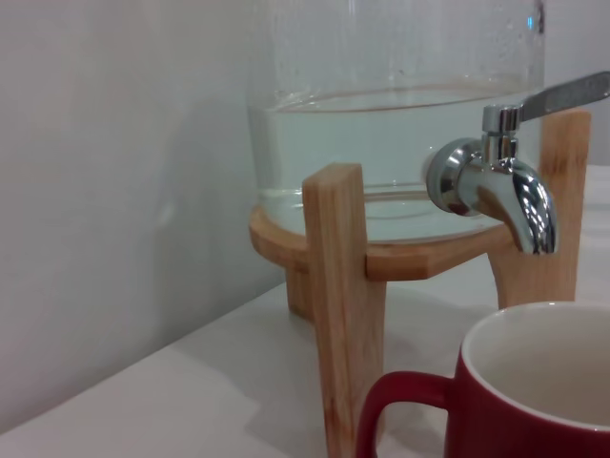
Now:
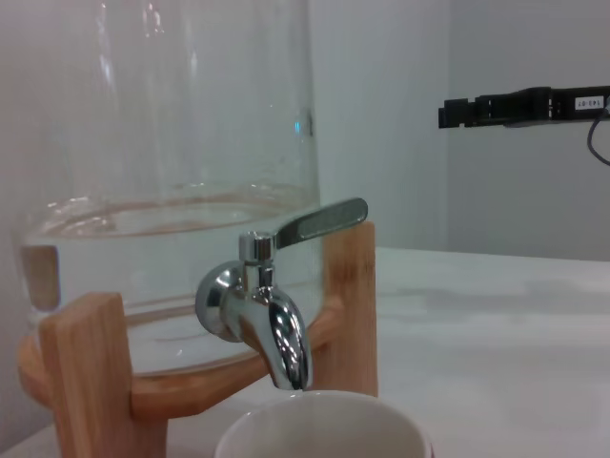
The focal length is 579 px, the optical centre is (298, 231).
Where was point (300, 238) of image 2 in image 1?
[545, 111]
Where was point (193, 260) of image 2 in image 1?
[426, 135]
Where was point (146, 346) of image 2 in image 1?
[375, 218]
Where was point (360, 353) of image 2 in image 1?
[562, 248]
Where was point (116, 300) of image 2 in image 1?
[359, 170]
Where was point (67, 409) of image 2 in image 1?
[322, 260]
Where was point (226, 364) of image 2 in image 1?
[449, 238]
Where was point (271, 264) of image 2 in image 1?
[513, 137]
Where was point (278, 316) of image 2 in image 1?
[524, 185]
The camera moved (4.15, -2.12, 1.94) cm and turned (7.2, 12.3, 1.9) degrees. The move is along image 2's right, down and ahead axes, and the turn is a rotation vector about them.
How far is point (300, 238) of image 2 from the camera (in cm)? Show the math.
Same point in image 1: (545, 111)
Lens distortion: small
Corrected for the turn = (545, 111) rotated by (-7.2, -12.3, -1.9) degrees = (403, 185)
Shift in x = 403 - 300 = 103 px
Pixels from centre = 403 - 298 = 105 px
Depth = (focal length * move right - pixels from centre * move ahead) / shift = (579 * 4.15 - 105 * 1.94) / 103 = (2402.85 - 203.7) / 103 = 2199.15 / 103 = 21.4 cm
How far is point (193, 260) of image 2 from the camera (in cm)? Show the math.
Same point in image 1: (426, 135)
Lens distortion: small
Corrected for the turn = (426, 135) rotated by (-7.2, -12.3, -1.9) degrees = (297, 208)
Shift in x = 297 - 193 = 104 px
Pixels from centre = 297 - 298 = -1 px
Depth = (focal length * move right - pixels from centre * move ahead) / shift = (579 * 4.15 - (-1) * 1.94) / 104 = (2402.85 - (-1.94)) / 104 = 2404.79 / 104 = 23.1 cm
